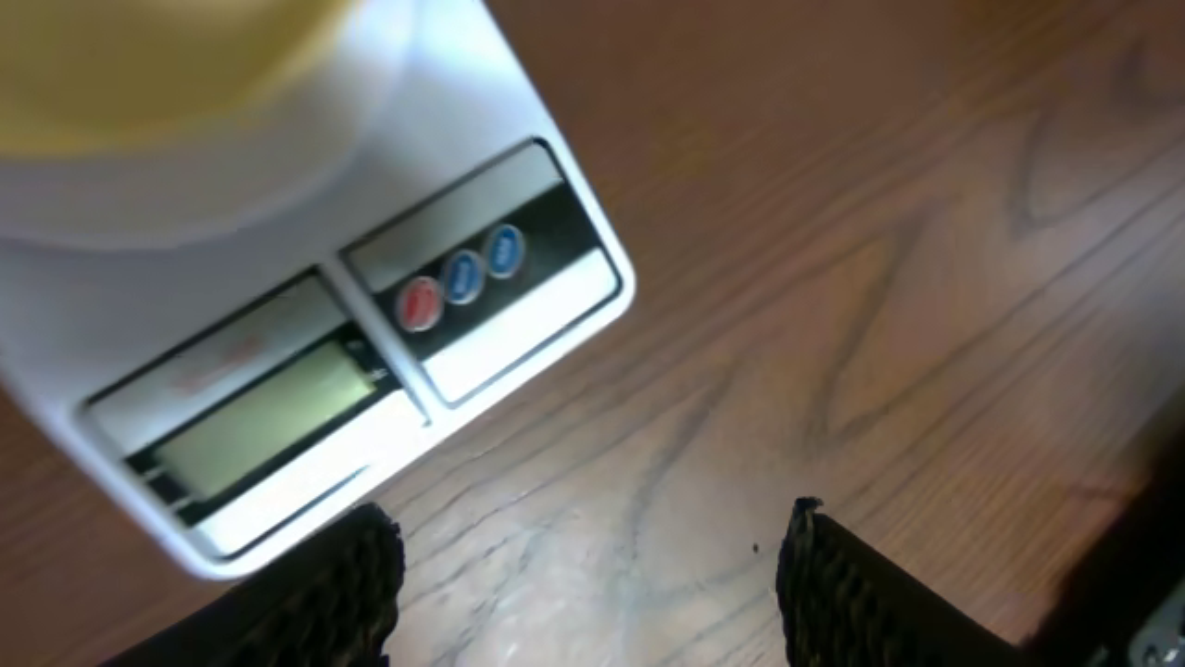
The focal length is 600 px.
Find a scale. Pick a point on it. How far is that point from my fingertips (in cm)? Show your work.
Where the fingertips would meet: pixel (591, 546), depth ≈ 9.5 cm
Scale: pixel (486, 117), depth ≈ 17.3 cm
Forward = object depth - fingertip depth = 17.3 - 9.5 = 7.8 cm
Right of the fingertips ≈ -3.1 cm
Down from the fingertips ≈ -9.6 cm
Total distance = sqrt(forward^2 + right^2 + down^2) = sqrt(7.8^2 + (-3.1)^2 + (-9.6)^2) = 12.8 cm
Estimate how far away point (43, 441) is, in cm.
16.1
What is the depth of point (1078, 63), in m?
0.278
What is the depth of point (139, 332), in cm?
14.8
